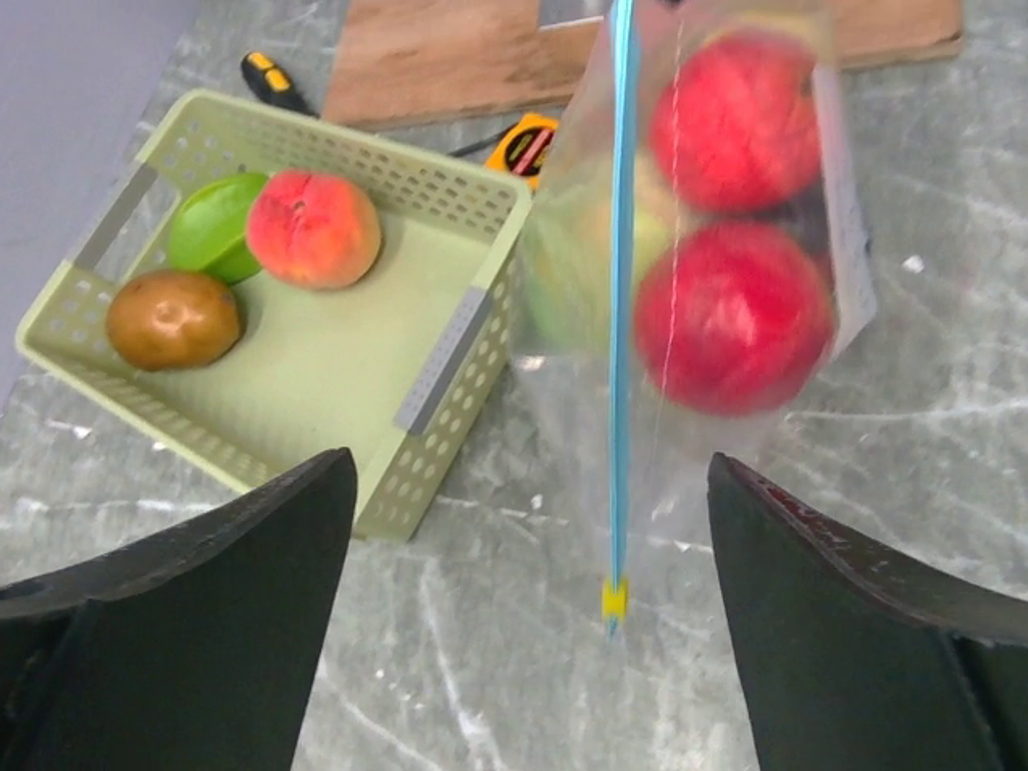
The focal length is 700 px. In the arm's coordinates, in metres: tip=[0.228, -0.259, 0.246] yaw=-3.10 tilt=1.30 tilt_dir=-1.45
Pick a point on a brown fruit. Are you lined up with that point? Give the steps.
Brown fruit: pixel (175, 328)
Where the gripper would land, going straight down: (680, 595)
Gap right in the picture: about -0.306 m
Gap up in the picture: about 0.168 m
Picture right, in the arm's axes = (cos(yaw), sin(yaw)) = (cos(-3.10), sin(-3.10)) = (-0.999, -0.042)
Picture up, in the arm's axes = (-sin(yaw), cos(yaw)) = (0.042, -0.999)
Move = gap right * picture right + gap up * picture up = -0.306 * (-0.999, -0.042) + 0.168 * (0.042, -0.999) = (0.313, -0.155) m
Target = tip + move = (0.228, -0.259) + (0.313, -0.155) = (0.541, -0.414) m
Length of the move = sqrt(0.313^2 + (-0.155)^2) = 0.349 m
Lined up (within 0.02 m)? 0.349 >= 0.02, so no
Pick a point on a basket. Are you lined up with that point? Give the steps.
Basket: pixel (363, 366)
Where the gripper would land, going straight down: (680, 595)
Gap right in the picture: about -0.194 m
Gap up in the picture: about 0.147 m
Picture right, in the arm's axes = (cos(yaw), sin(yaw)) = (cos(-3.10), sin(-3.10)) = (-0.999, -0.042)
Picture up, in the arm's axes = (-sin(yaw), cos(yaw)) = (0.042, -0.999)
Move = gap right * picture right + gap up * picture up = -0.194 * (-0.999, -0.042) + 0.147 * (0.042, -0.999) = (0.200, -0.139) m
Target = tip + move = (0.228, -0.259) + (0.200, -0.139) = (0.428, -0.398) m
Length of the move = sqrt(0.200^2 + (-0.139)^2) = 0.244 m
Lined up (within 0.02 m)? 0.244 >= 0.02, so no
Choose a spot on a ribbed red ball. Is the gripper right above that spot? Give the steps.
Ribbed red ball: pixel (735, 118)
Where the gripper would land, going straight down: (680, 595)
Gap right in the picture: about 0.052 m
Gap up in the picture: about 0.142 m
Picture right, in the arm's axes = (cos(yaw), sin(yaw)) = (cos(-3.10), sin(-3.10)) = (-0.999, -0.042)
Picture up, in the arm's axes = (-sin(yaw), cos(yaw)) = (0.042, -0.999)
Move = gap right * picture right + gap up * picture up = 0.052 * (-0.999, -0.042) + 0.142 * (0.042, -0.999) = (-0.046, -0.144) m
Target = tip + move = (0.228, -0.259) + (-0.046, -0.144) = (0.182, -0.403) m
Length of the move = sqrt((-0.046)^2 + (-0.144)^2) = 0.151 m
Lined up (within 0.02 m)? 0.151 >= 0.02, so no
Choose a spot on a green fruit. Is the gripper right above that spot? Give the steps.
Green fruit: pixel (207, 247)
Where the gripper would land, going straight down: (680, 595)
Gap right in the picture: about -0.298 m
Gap up in the picture: about 0.229 m
Picture right, in the arm's axes = (cos(yaw), sin(yaw)) = (cos(-3.10), sin(-3.10)) = (-0.999, -0.042)
Picture up, in the arm's axes = (-sin(yaw), cos(yaw)) = (0.042, -0.999)
Move = gap right * picture right + gap up * picture up = -0.298 * (-0.999, -0.042) + 0.229 * (0.042, -0.999) = (0.307, -0.216) m
Target = tip + move = (0.228, -0.259) + (0.307, -0.216) = (0.535, -0.475) m
Length of the move = sqrt(0.307^2 + (-0.216)^2) = 0.375 m
Lined up (within 0.02 m)? 0.375 >= 0.02, so no
